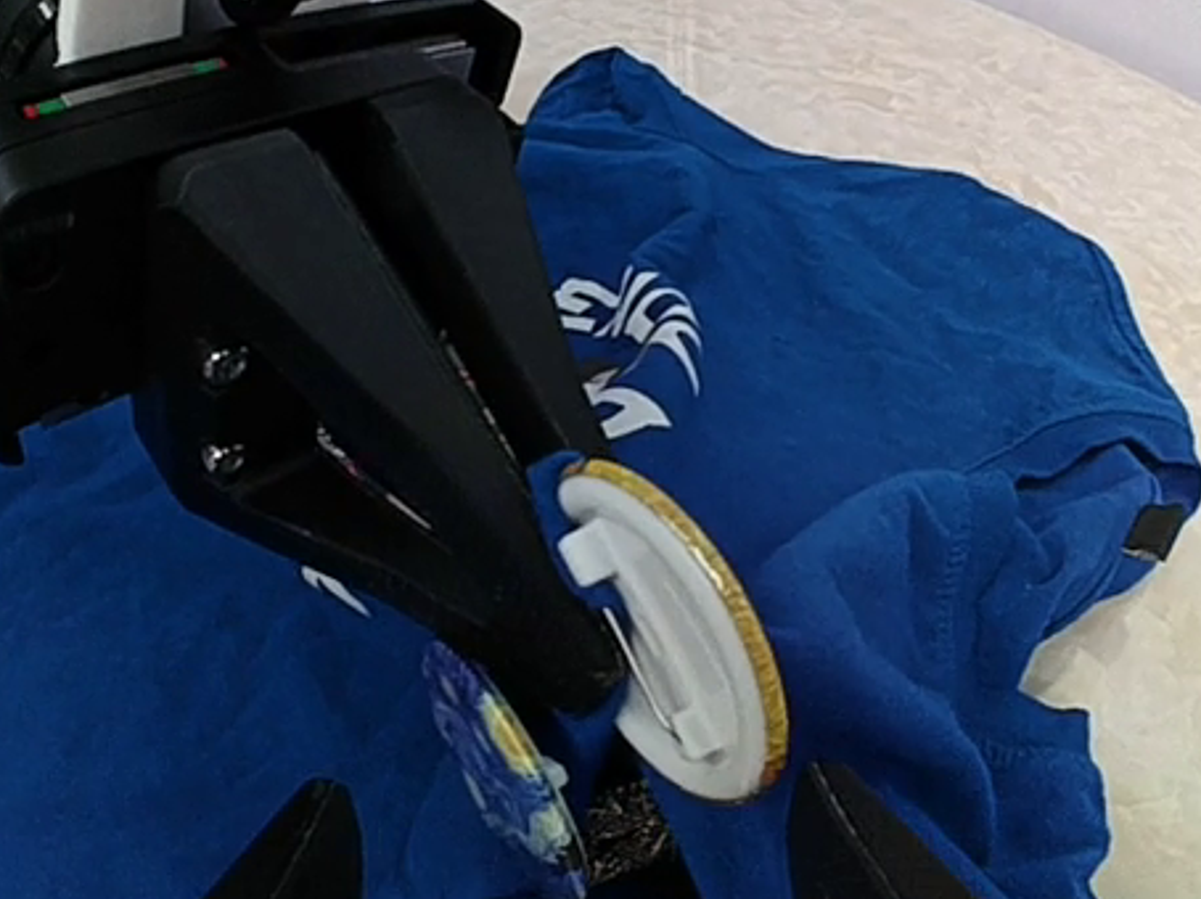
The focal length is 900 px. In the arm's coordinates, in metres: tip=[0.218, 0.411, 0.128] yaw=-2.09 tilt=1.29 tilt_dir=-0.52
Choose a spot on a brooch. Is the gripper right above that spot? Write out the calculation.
Brooch: pixel (686, 625)
Where the gripper would land: (565, 824)
Error right in the picture ≈ 0.013 m
Error up in the picture ≈ 0.010 m
Picture right, in the arm's axes = (cos(yaw), sin(yaw)) = (cos(-2.09), sin(-2.09)) = (-0.496, -0.868)
Picture up, in the arm's axes = (-sin(yaw), cos(yaw)) = (0.868, -0.496)
Move = error right · picture right + error up · picture up = 0.013 · (-0.496, -0.868) + 0.010 · (0.868, -0.496) = (0.002, -0.016) m
Goal = tip + move = (0.218, 0.411) + (0.002, -0.016) = (0.220, 0.395) m
Length of the move = √(0.002² + (-0.016)²) = 0.016 m
Lined up (within 0.02 m)? 0.016 < 0.02, so yes
